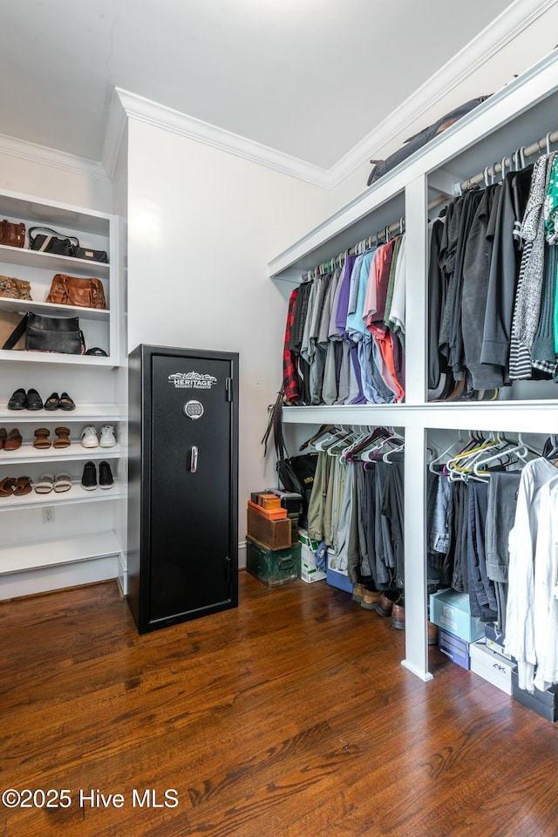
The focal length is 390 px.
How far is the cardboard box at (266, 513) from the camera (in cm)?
257.4
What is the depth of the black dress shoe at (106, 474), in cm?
271.9
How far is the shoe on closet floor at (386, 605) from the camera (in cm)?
215.8
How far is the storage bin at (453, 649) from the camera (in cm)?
178.8
